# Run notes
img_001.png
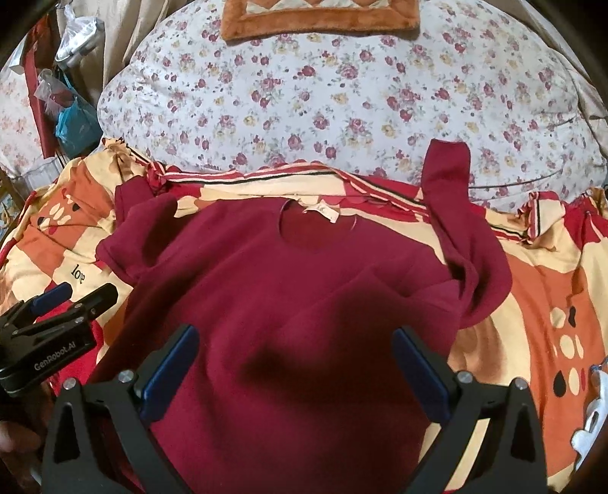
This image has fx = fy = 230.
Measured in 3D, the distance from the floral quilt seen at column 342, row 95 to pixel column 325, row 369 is 40 cm.
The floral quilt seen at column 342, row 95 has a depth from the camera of 32 cm.
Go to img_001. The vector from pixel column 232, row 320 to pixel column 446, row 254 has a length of 25 cm.
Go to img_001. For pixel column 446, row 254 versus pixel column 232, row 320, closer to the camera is pixel column 232, row 320.
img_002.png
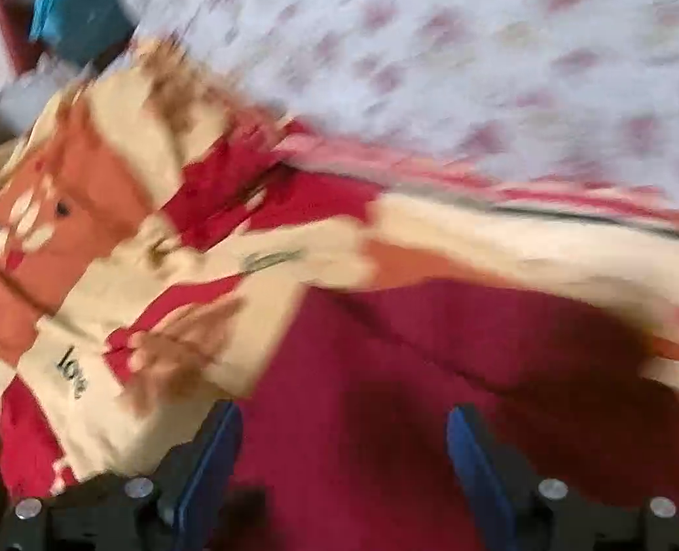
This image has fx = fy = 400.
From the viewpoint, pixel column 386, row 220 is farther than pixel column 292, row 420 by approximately 11 cm.
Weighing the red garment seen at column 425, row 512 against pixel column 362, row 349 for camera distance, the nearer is the red garment seen at column 425, row 512.
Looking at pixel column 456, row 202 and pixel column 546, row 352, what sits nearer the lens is pixel column 546, row 352.
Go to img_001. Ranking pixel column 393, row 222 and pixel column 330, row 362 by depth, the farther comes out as pixel column 393, row 222.
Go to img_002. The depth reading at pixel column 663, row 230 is 19 cm.
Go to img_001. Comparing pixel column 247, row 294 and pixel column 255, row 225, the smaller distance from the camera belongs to pixel column 247, row 294.
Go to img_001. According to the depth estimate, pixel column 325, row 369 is 15 cm from the camera.
